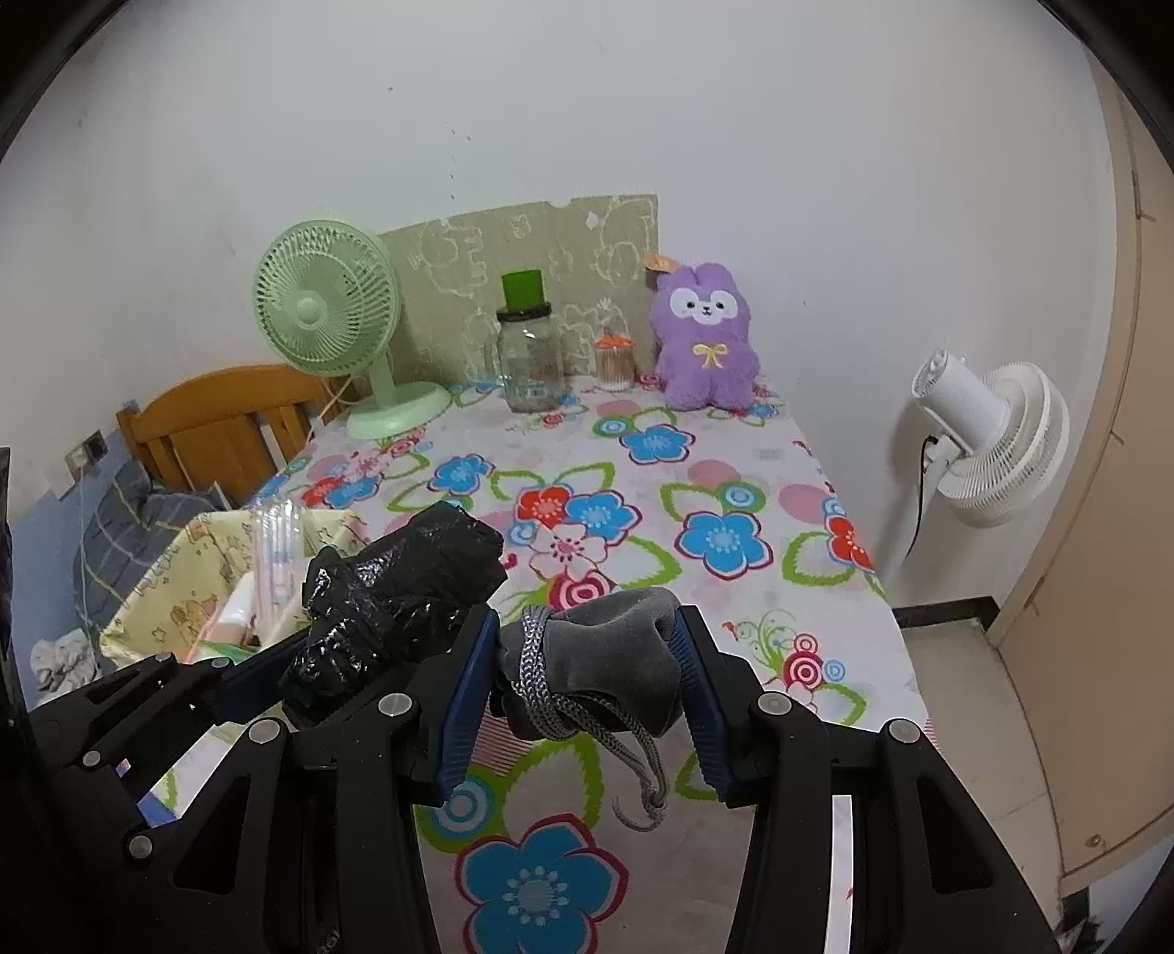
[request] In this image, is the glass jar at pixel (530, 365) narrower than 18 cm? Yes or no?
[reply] Yes.
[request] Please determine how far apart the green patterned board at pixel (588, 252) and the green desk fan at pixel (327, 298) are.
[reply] Estimated: 37.3 cm.
